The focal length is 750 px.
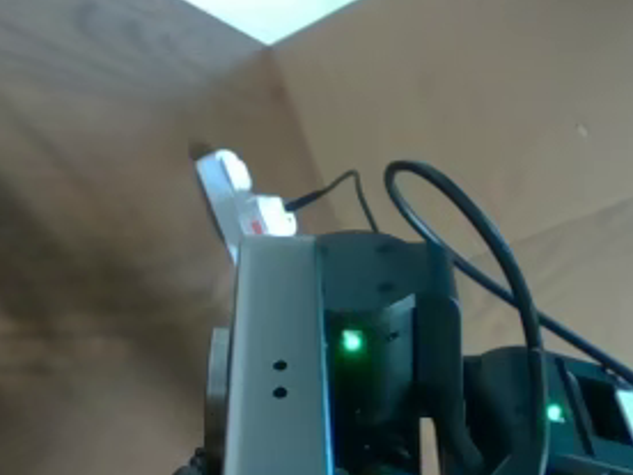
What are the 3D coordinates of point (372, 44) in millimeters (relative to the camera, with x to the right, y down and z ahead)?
(81, -282, 1102)

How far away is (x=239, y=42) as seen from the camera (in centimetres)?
103.9

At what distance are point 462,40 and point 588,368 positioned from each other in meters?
0.784

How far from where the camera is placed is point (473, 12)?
105.2 centimetres

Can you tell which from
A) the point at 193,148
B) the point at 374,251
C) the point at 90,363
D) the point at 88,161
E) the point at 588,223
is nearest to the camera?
the point at 374,251

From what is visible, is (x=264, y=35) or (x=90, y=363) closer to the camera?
(x=90, y=363)

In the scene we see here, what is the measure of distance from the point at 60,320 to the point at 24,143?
121mm

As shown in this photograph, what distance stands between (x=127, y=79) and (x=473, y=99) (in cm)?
55.6

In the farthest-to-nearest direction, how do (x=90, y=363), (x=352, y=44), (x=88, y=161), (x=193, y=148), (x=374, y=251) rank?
(x=352, y=44) → (x=193, y=148) → (x=88, y=161) → (x=90, y=363) → (x=374, y=251)

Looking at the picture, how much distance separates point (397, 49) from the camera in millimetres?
1088

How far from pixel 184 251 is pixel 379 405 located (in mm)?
369

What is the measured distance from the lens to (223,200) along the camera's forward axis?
2.330 feet

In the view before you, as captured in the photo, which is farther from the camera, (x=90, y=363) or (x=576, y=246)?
(x=576, y=246)

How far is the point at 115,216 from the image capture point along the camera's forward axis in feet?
1.792

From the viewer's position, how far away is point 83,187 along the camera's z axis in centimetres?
52.1

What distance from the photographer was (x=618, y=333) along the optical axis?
995mm

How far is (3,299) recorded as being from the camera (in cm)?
39.9

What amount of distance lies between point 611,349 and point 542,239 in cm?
16.9

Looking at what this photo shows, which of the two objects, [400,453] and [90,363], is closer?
[400,453]

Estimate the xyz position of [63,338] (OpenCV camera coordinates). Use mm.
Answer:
(-150, 60, 434)

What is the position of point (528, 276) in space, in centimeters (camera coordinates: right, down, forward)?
(28.8, 5.4, 103.1)

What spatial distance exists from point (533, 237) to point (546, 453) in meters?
0.764

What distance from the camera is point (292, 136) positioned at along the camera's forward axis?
1.090 meters
